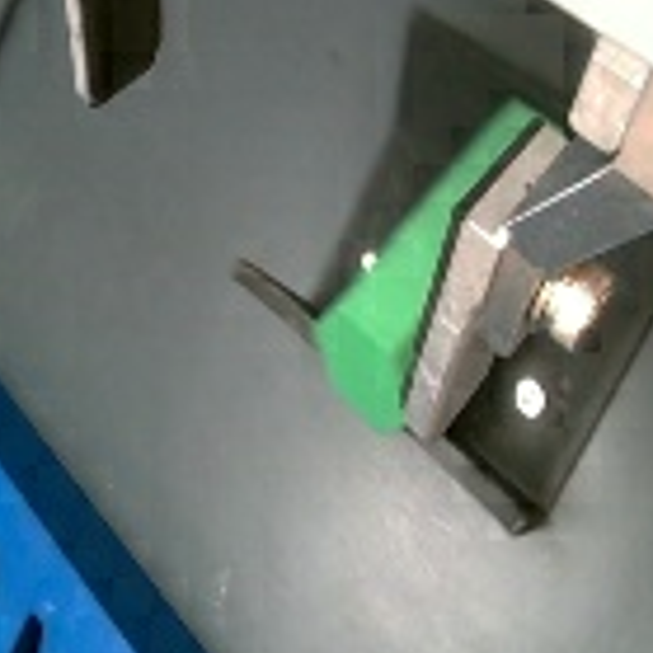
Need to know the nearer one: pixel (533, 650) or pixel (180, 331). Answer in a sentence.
I'd say pixel (533, 650).

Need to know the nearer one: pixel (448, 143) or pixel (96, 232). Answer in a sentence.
I'd say pixel (448, 143).

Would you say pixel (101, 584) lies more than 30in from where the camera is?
nope

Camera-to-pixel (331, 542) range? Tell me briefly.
Around 12.9in.

